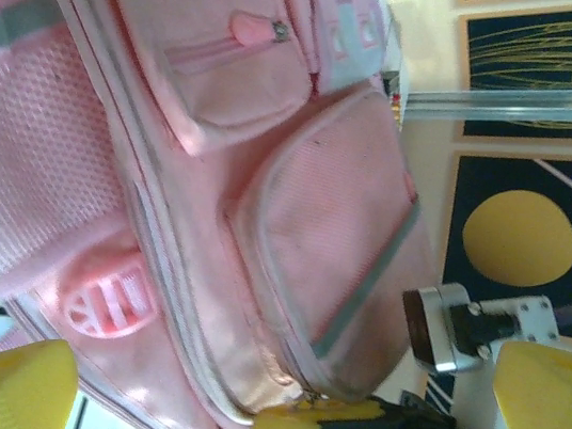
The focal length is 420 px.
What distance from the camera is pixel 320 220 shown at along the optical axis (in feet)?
0.74

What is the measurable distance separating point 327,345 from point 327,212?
0.07 metres

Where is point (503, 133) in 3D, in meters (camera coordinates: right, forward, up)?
(0.424, 0.825, 0.157)

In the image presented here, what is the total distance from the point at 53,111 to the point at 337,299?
16.3 cm

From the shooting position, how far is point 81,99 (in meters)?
0.15

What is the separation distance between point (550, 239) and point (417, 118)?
34.2 cm

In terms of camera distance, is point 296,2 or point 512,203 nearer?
point 296,2

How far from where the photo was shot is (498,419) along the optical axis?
0.19 metres

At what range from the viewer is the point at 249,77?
0.19 metres

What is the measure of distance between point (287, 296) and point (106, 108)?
11.3cm

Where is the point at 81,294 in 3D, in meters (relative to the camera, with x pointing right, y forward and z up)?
(-0.084, 0.172, -0.033)

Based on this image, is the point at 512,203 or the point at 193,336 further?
the point at 512,203

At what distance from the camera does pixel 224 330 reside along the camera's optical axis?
19.7cm

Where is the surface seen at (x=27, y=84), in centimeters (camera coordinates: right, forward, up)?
(-8.9, 14.1, 4.4)

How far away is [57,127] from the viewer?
0.490 ft

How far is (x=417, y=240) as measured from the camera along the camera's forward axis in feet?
1.04

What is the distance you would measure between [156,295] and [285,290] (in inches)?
2.30

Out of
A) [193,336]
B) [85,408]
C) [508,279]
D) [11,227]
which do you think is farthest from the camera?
[508,279]

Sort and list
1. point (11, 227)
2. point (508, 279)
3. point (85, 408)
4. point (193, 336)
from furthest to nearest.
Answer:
point (508, 279) → point (85, 408) → point (193, 336) → point (11, 227)

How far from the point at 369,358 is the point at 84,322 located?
15.8cm

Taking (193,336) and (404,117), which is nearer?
(193,336)

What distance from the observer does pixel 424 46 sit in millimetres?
729

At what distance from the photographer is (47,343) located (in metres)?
0.08
